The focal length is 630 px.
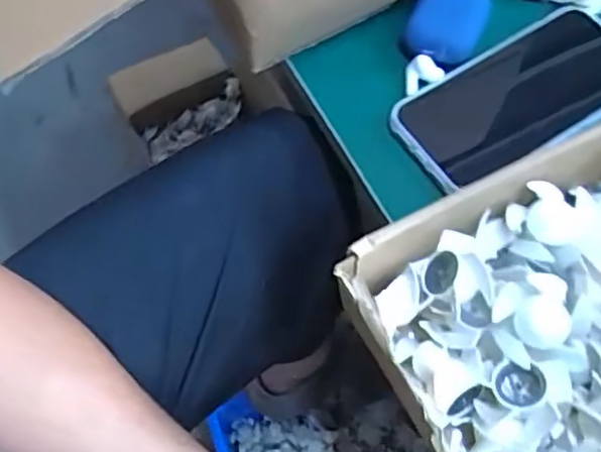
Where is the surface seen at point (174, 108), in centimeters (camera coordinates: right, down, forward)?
(-23.3, -21.8, 116.7)

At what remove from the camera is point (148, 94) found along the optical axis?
1155 mm

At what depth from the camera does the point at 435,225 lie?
320 millimetres

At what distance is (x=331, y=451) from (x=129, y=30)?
0.87 m

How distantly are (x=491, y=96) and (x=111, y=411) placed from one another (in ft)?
1.36

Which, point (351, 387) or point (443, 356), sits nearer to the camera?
point (443, 356)

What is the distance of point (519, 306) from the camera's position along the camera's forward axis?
0.994ft

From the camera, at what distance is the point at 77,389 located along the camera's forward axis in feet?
1.23

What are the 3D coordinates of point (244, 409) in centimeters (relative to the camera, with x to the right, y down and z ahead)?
(-8.4, 27.5, 94.6)

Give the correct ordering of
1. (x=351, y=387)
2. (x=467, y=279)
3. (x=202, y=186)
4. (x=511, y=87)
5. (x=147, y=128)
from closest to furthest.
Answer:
(x=467, y=279) → (x=202, y=186) → (x=511, y=87) → (x=351, y=387) → (x=147, y=128)

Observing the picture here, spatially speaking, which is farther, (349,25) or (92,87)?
(92,87)

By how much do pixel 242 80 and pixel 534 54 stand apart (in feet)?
2.40

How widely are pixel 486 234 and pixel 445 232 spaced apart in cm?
3.9

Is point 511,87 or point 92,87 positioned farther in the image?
point 92,87

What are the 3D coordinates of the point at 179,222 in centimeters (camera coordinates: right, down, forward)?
(-8.5, -0.2, 44.5)

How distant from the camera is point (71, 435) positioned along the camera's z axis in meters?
0.37

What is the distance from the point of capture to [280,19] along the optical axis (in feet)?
1.34

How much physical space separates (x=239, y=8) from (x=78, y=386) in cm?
24.8

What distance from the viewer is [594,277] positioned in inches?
12.16

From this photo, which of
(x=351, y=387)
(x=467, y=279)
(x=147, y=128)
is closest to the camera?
(x=467, y=279)

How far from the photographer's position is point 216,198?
434 millimetres

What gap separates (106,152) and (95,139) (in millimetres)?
38

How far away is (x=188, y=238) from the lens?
1.477 feet
